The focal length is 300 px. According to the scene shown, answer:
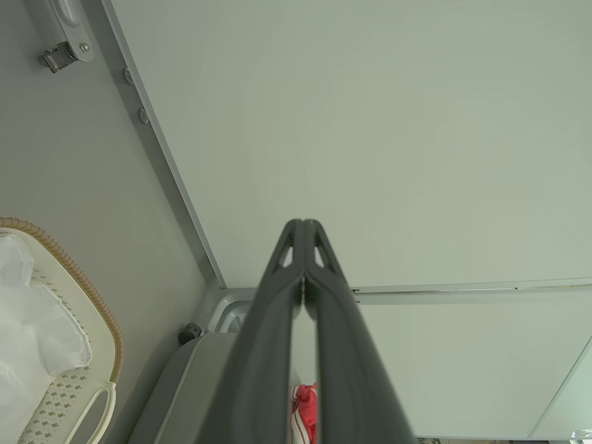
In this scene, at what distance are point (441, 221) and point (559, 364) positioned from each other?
0.803m

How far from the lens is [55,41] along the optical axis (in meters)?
0.506

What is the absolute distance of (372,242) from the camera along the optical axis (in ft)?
2.694

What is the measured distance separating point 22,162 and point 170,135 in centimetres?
29.9

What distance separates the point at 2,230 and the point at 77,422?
0.272 metres

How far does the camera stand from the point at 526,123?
0.580 meters

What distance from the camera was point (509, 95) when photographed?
0.555 metres

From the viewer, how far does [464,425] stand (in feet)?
4.490

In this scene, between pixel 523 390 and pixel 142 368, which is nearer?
pixel 142 368

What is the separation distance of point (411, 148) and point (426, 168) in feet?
0.203

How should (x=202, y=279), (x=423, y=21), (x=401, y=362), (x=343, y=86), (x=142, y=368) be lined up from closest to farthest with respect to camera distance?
(x=423, y=21) → (x=343, y=86) → (x=142, y=368) → (x=202, y=279) → (x=401, y=362)

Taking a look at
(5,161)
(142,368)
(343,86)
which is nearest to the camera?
(5,161)

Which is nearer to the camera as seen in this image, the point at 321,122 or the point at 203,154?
the point at 321,122

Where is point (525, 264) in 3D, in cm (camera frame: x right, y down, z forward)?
(61.5, 11.3, 79.8)

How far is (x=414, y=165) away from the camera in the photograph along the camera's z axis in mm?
672

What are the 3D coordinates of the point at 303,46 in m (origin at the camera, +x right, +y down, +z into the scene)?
(0.014, -0.335, 0.559)

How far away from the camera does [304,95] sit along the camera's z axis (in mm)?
613

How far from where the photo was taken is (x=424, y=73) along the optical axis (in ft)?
1.829

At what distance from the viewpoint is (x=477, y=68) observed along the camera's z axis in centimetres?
53.6

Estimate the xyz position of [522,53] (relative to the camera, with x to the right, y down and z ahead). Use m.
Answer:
(0.404, -0.300, 0.510)

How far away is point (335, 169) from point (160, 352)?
63.8 cm

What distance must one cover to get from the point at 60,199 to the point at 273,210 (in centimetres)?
45.3

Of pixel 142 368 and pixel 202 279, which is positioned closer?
pixel 142 368
